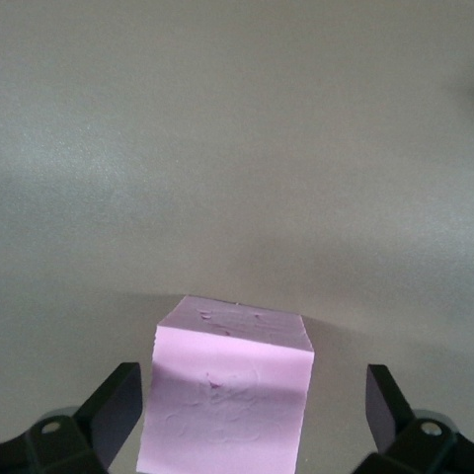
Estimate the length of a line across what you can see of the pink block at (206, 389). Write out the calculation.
Actual size: about 6.0 cm
Edges: (152, 382), (304, 403)
Size in the image = sqrt((304 - 152)^2 + (403 - 382)^2) = 153 px
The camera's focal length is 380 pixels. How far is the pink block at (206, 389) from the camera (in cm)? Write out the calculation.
Distance = focal length * actual size / size in the image = 380 * 6.0 / 153 = 14.9 cm
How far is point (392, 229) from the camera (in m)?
0.206
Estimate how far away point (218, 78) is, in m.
0.200
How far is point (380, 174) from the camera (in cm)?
20.4
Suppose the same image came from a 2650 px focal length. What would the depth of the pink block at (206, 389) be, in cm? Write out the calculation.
Distance = focal length * actual size / size in the image = 2650 * 6.0 / 153 = 103.9 cm
